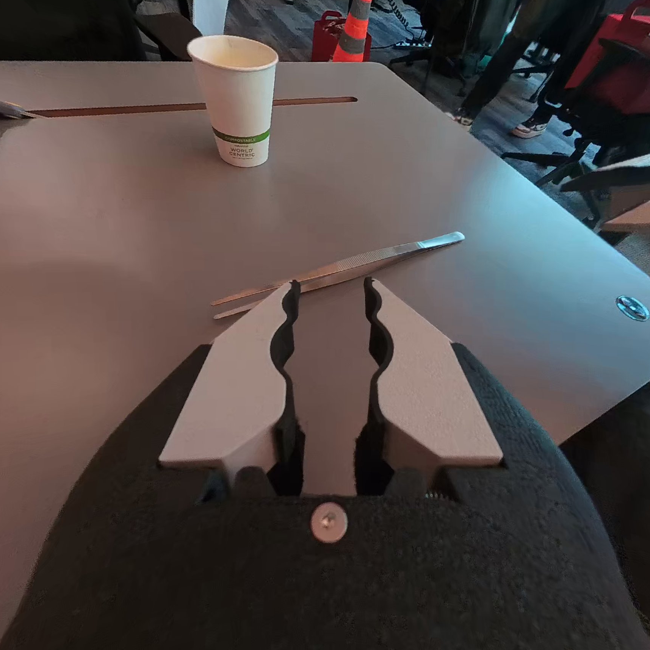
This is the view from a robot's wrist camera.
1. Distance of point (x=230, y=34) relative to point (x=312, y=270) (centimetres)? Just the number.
330
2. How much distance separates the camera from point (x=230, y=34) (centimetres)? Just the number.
247
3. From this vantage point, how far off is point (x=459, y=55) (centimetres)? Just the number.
197
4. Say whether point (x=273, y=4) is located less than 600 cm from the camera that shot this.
yes
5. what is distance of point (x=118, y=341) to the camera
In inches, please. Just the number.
10
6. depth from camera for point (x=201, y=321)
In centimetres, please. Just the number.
26
